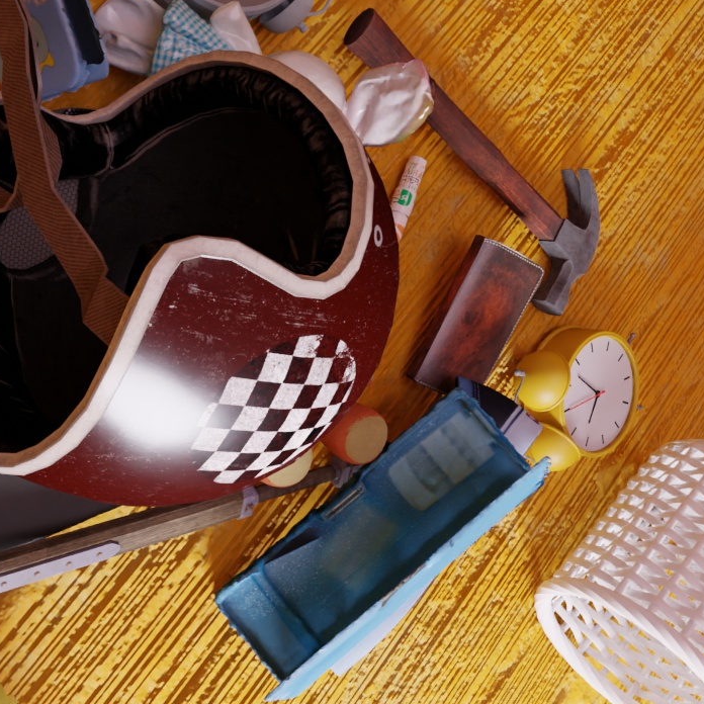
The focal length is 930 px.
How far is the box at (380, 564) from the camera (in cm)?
60.7
